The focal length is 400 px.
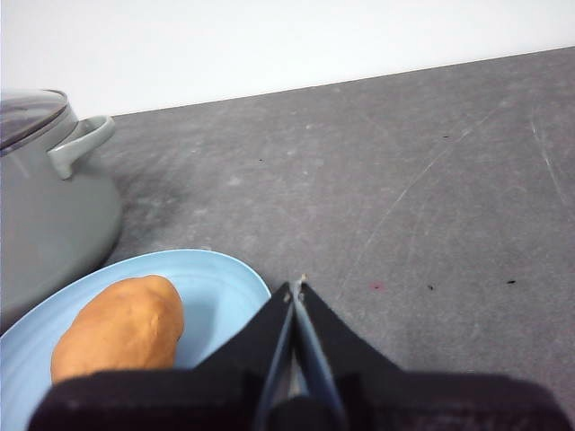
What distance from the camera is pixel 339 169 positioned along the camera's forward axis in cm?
45.4

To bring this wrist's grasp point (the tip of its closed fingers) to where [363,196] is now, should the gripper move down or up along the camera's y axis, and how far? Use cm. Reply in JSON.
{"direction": "up", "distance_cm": 4.4}

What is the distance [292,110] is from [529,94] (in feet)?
1.07

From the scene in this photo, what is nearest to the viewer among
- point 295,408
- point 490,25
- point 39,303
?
point 295,408

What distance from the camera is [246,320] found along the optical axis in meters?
0.28

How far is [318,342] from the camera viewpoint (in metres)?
0.09

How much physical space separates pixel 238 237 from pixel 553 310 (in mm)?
251

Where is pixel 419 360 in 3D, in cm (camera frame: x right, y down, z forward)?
(7.3, 8.6, 23.9)

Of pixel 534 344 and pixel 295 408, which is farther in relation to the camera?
pixel 534 344

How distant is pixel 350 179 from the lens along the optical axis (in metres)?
0.43

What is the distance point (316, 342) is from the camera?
9.0cm

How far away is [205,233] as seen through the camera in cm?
39.6

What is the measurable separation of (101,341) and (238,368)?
174mm

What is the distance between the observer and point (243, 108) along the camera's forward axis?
704 millimetres

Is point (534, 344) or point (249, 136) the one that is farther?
point (249, 136)

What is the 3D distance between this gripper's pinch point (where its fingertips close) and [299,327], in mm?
26

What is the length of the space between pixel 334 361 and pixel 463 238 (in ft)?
0.87

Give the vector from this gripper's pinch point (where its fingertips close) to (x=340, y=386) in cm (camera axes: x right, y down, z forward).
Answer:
(0.8, 0.4, -6.3)

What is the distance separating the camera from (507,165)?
1.286 ft

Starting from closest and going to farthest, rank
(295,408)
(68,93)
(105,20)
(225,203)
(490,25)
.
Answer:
(295,408)
(225,203)
(490,25)
(105,20)
(68,93)

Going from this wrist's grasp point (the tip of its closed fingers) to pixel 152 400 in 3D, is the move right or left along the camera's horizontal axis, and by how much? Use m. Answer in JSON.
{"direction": "left", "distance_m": 0.018}

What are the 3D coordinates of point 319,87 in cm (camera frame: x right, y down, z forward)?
(4.4, -22.5, 72.0)

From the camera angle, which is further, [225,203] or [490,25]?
[490,25]

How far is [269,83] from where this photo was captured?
74.0 cm

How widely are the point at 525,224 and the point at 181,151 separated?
1.480 feet

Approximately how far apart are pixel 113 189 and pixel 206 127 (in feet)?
0.97

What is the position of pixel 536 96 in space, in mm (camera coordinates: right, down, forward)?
(302, -147, 507)
